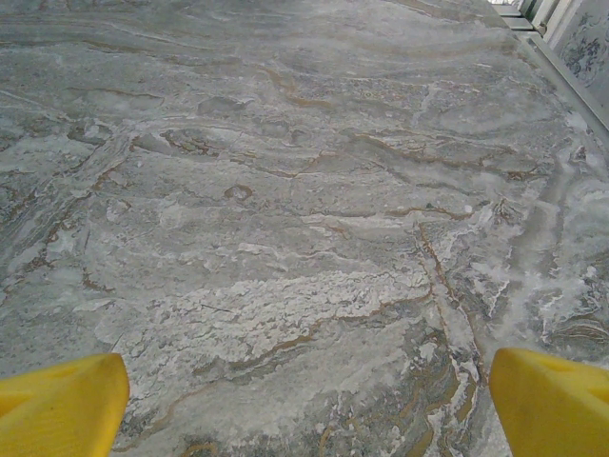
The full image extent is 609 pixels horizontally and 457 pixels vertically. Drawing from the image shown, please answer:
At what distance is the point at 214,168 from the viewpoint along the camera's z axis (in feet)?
0.689

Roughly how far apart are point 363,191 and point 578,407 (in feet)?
0.488

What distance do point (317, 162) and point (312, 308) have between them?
0.301ft

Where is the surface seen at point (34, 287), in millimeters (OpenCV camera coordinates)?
(-119, 26, 162)

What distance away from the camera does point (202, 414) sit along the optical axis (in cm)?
13.5

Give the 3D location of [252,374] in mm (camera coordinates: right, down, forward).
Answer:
(-21, 57, 144)

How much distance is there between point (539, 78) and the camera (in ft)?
0.924

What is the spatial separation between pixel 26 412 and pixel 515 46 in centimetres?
38.4

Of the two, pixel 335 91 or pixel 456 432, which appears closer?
pixel 456 432

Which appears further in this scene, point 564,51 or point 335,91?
point 564,51

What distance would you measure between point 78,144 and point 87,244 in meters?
0.076

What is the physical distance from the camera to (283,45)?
0.967ft

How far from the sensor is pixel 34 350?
0.478 feet

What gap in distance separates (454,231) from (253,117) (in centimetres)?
14.0

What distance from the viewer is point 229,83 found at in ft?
0.853

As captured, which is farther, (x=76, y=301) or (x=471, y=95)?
(x=471, y=95)

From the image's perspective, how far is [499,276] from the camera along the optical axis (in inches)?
6.90

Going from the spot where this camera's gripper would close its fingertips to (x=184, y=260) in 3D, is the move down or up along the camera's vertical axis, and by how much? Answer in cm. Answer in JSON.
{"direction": "up", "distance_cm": 2.1}

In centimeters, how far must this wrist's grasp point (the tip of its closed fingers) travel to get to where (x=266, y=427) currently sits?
5.6

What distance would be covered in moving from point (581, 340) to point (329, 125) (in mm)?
173

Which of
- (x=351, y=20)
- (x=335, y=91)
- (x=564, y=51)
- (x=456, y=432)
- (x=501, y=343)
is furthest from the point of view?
(x=564, y=51)

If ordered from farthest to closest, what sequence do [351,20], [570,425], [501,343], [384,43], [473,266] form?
[351,20], [384,43], [473,266], [501,343], [570,425]

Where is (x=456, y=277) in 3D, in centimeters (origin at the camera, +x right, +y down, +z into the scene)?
(7.1, 2.3, 17.4)

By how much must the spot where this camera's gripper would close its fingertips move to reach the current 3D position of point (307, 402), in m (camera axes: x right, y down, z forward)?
(0.000, 0.030, 0.046)

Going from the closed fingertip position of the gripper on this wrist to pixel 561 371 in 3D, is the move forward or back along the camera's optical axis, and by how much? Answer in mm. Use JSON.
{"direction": "back", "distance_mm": 17}

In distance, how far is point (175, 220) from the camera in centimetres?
18.7

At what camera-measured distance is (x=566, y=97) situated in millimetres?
268
